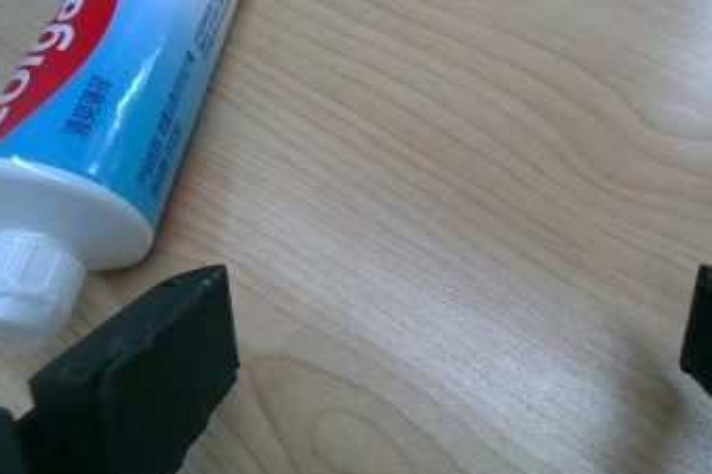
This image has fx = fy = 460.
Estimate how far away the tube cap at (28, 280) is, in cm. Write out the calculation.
True size ≈ 2.1 cm
Opposite edges: (28, 237), (28, 344)
Size in the image = 344 - 237 = 107 px
Depth = focal length · true size / size in the image = 460 · 2.1 / 107 = 9.0 cm
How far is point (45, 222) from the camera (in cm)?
9.0
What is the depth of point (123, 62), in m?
0.11
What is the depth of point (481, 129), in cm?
13.8
